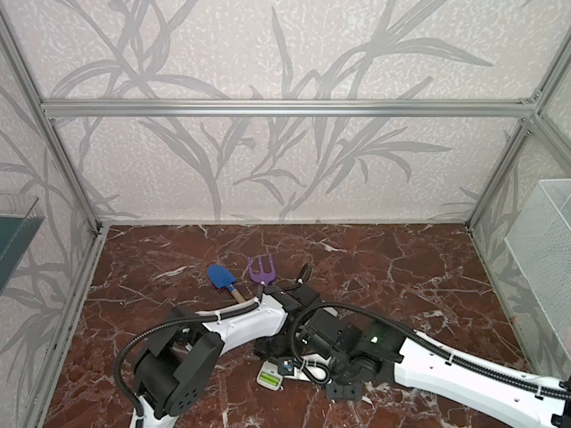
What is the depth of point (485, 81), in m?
0.947
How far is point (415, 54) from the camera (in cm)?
90.4
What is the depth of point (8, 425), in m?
0.882
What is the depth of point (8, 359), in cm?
88.9
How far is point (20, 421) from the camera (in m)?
0.916
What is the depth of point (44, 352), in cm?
102.4
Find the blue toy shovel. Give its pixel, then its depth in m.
(221, 277), 1.111 m
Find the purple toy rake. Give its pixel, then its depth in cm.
(262, 276), 111.8 cm
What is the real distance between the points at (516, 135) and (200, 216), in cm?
91.8
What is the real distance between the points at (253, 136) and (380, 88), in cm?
33.6
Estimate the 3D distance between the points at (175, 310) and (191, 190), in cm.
69.8
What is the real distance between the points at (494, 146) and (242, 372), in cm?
90.4
